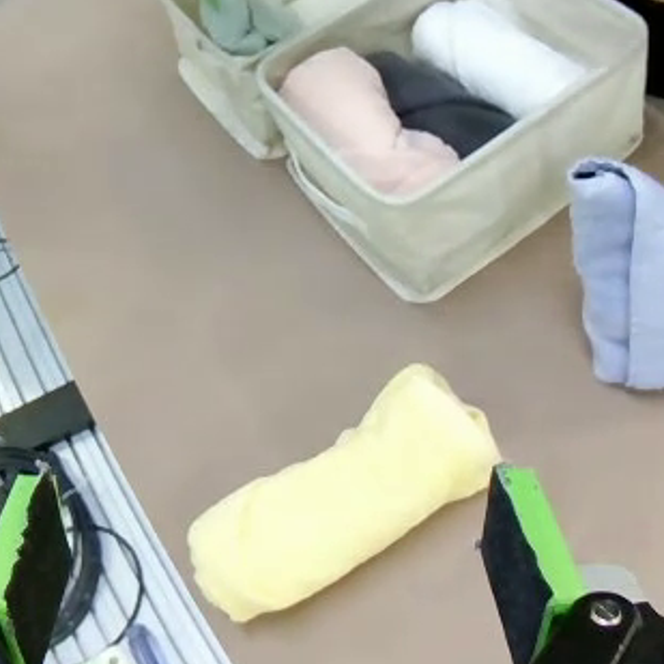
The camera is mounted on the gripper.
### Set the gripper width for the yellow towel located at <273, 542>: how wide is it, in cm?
7.9 centimeters.

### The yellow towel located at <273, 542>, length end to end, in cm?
22.9 centimeters.

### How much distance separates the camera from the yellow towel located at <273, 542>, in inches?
19.6 inches.

